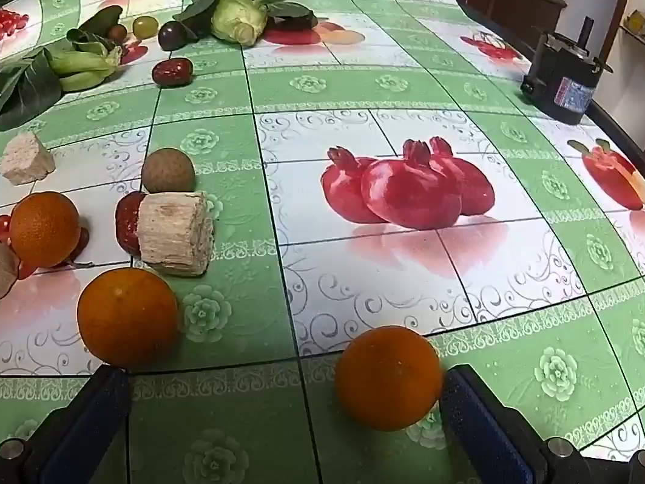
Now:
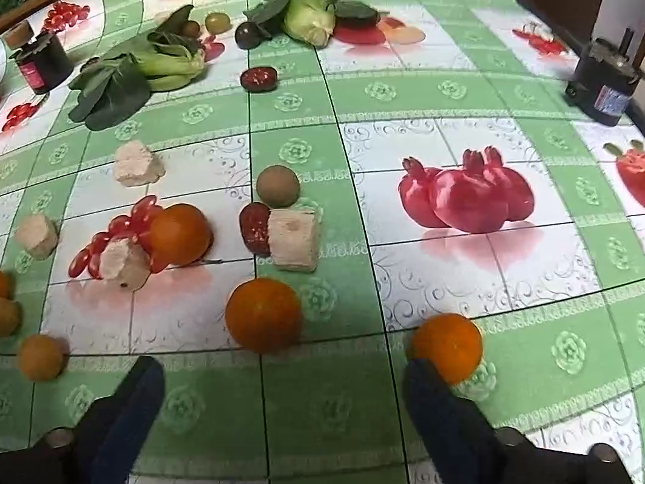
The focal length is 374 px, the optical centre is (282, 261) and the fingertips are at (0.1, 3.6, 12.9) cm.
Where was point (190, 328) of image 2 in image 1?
[48, 347]
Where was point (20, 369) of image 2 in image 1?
out of view
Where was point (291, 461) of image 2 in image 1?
out of view
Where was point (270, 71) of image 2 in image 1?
[185, 63]
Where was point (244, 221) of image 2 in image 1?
[120, 214]
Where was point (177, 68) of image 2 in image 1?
[90, 64]
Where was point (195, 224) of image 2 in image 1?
[62, 217]
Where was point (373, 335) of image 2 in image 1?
[280, 362]
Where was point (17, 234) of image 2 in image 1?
out of view
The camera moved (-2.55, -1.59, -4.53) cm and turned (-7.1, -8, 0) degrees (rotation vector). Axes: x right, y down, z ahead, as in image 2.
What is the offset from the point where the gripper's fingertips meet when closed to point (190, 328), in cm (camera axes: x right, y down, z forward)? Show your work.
Same point in image 1: (48, 347)
Lens distortion: too large to triangulate
Depth ≈ 17.7 cm
Right of the camera ≈ -4.5 cm
Down from the camera ≈ 3.3 cm
From the fingertips = (right, down, depth) - fingertips = (-4.5, 3.3, 17.7) - (0.1, 3.6, 12.9) = (-4.6, -0.3, 4.8) cm
Between the fingers? no
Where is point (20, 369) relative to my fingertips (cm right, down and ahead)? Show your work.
Same point in image 1: out of view, so can't triangulate
Depth ≈ 16.1 cm
Right of the camera ≈ -14.3 cm
Down from the camera ≈ 5.9 cm
From the fingertips = (right, down, depth) - fingertips = (-14.3, 5.9, 16.1) - (0.1, 3.6, 12.9) = (-14.4, 2.3, 3.2) cm
Between the fingers? no
